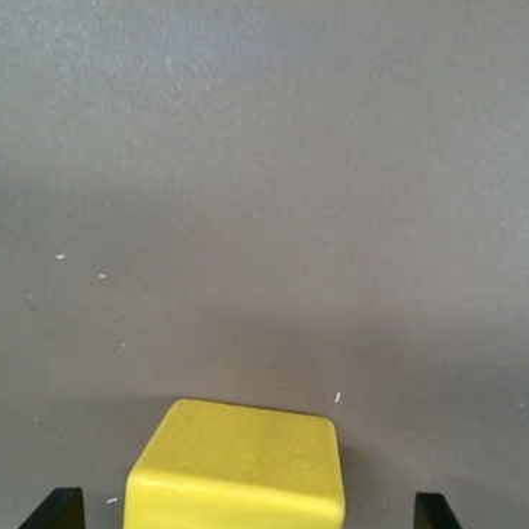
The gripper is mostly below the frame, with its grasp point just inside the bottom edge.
Fingertips to the yellow block: how far? My estimate: 4.6 centimeters.
